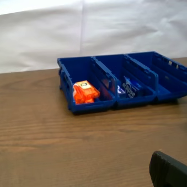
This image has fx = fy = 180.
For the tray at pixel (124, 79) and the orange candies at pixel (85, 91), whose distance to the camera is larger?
My answer is the tray.
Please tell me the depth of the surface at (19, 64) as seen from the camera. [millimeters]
The depth is 554 mm.
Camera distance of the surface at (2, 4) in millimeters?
Roughly 456 mm.
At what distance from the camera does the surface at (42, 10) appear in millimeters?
The camera is 499 mm from the surface at (42, 10).
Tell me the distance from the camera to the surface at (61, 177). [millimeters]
Maybe 268 mm.
